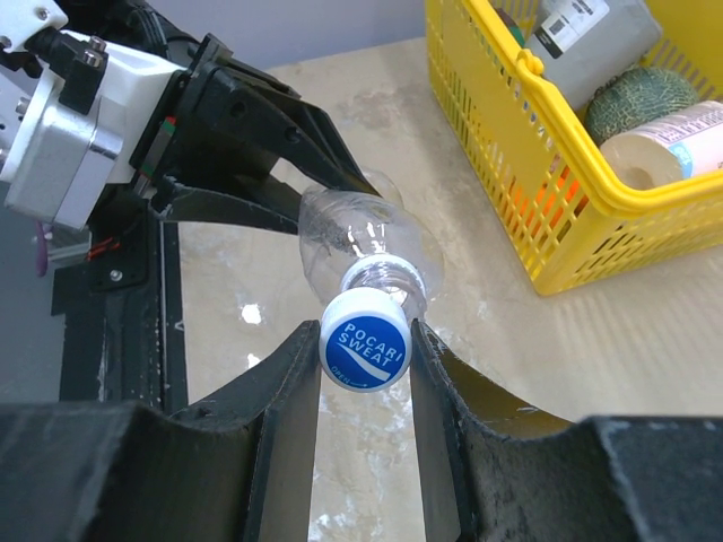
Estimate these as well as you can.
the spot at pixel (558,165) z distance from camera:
36.6 cm.
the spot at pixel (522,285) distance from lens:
52.8 cm.
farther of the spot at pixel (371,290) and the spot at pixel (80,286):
The spot at pixel (80,286).
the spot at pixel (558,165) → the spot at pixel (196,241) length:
43.8 cm.
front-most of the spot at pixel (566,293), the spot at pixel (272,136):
The spot at pixel (272,136).
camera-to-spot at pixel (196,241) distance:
57.6 cm.
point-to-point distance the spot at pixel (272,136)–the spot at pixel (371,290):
10.9 cm.
